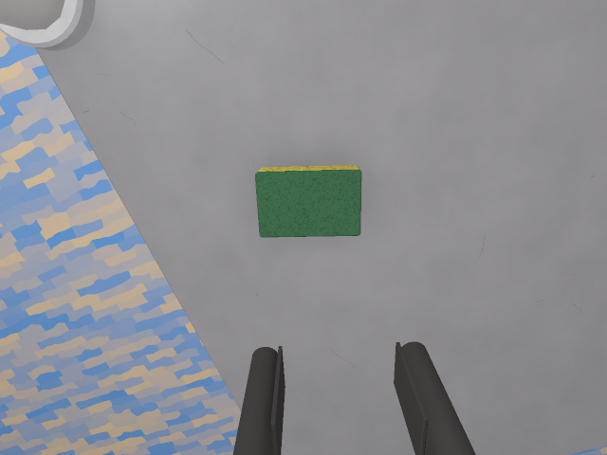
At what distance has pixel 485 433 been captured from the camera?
1.434 feet

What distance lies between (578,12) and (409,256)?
0.816 ft

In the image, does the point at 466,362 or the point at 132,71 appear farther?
the point at 466,362

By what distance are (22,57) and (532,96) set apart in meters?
1.30

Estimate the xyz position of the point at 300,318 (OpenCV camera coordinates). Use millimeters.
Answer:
(-4, 100, 399)

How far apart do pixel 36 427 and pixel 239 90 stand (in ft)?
5.93

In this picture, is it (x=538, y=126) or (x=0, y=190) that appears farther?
(x=0, y=190)

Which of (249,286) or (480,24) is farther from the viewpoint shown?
(249,286)

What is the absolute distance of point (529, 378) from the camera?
410mm

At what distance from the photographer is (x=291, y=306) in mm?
395

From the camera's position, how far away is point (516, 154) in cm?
33.6

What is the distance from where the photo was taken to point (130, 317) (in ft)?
4.25

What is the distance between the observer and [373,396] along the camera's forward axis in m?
0.43

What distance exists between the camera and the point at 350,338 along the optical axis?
404 mm

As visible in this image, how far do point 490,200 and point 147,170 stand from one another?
0.34 metres

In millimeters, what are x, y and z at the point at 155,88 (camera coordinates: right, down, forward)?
(-136, -127, 332)

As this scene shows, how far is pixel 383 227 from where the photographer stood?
363mm
